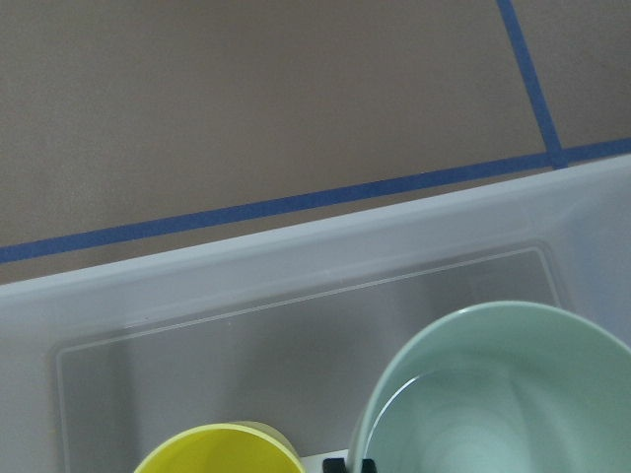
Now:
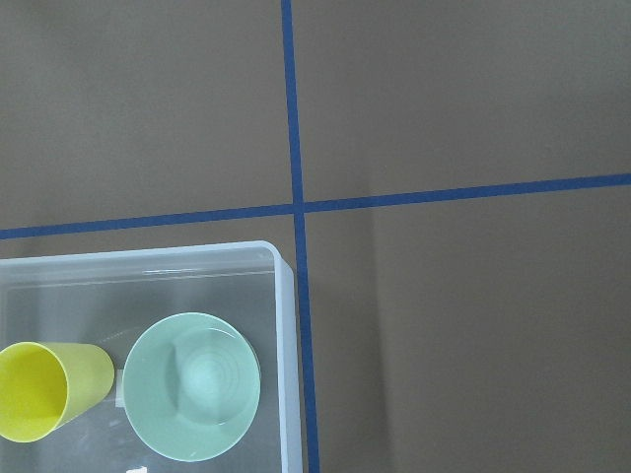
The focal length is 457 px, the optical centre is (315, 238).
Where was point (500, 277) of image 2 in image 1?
out of view
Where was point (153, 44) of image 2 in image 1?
out of view
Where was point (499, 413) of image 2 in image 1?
out of view
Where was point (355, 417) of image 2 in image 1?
out of view
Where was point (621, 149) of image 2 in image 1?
out of view
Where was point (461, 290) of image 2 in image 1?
out of view
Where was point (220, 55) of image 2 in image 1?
out of view
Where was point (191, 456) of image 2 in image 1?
out of view
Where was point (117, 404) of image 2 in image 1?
out of view
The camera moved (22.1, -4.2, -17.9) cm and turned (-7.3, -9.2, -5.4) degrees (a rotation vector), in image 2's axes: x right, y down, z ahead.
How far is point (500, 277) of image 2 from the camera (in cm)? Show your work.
In image 1: out of view, so can't triangulate
Depth by eye ≈ 40.4 cm
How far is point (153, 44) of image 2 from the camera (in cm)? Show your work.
In image 1: out of view, so can't triangulate
Depth by eye ≈ 47.7 cm
